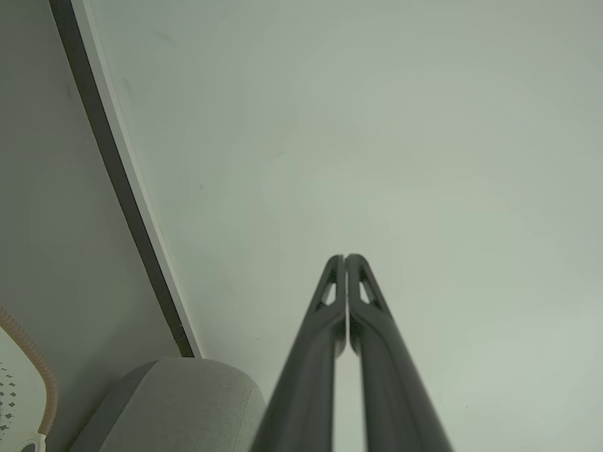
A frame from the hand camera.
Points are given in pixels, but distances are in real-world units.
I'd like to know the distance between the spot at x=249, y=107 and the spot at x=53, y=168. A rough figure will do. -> 37 cm.
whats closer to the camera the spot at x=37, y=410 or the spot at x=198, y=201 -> The spot at x=37, y=410.
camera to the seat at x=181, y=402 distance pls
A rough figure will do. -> 61 cm.
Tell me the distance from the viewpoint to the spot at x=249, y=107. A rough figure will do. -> 61 cm.
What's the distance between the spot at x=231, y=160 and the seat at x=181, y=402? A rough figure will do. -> 50 cm.
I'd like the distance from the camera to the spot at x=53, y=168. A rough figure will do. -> 59 cm.
